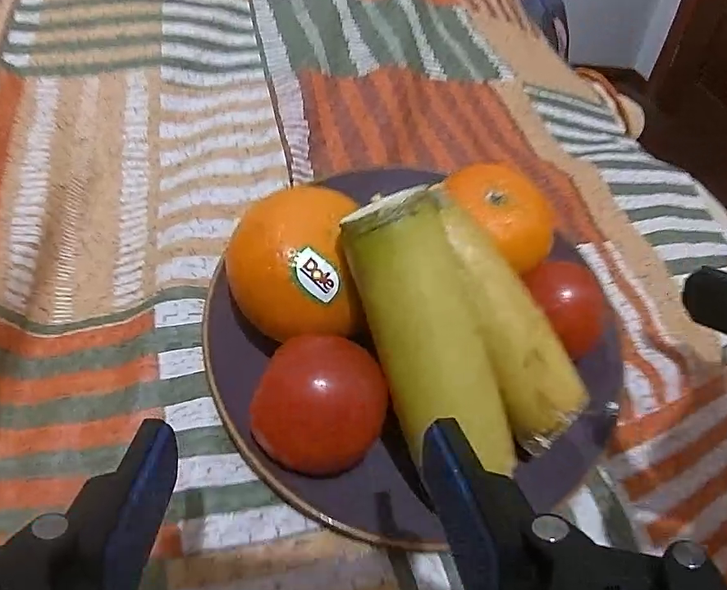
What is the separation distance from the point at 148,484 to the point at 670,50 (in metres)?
2.345

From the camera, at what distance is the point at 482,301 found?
7.24 inches

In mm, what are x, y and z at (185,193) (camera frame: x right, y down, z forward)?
(-95, -55, 257)

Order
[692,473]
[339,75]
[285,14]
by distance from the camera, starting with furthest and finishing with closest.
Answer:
[285,14], [339,75], [692,473]

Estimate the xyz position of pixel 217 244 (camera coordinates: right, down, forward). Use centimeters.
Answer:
(-7.1, -2.5, 23.9)

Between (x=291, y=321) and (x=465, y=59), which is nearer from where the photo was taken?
(x=291, y=321)

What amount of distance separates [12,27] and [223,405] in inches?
12.90

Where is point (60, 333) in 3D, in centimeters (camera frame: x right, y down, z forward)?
(-14.2, 1.8, 20.7)

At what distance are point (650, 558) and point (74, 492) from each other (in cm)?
19.3

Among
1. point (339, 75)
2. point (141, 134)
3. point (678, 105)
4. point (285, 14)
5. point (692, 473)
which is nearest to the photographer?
point (692, 473)

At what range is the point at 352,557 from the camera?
0.167m

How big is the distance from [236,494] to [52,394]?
95mm

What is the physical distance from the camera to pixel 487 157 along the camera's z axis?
0.327 m

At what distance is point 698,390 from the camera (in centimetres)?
23.1

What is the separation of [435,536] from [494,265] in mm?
103

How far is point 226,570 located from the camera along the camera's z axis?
0.158m

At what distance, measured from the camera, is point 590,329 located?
20.7 centimetres

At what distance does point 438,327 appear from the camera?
0.164m

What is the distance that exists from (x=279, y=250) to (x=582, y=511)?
0.533 ft

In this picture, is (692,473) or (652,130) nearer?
(692,473)

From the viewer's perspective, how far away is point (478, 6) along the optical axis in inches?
18.22

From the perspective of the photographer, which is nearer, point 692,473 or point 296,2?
point 692,473

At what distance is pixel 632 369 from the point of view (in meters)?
0.229
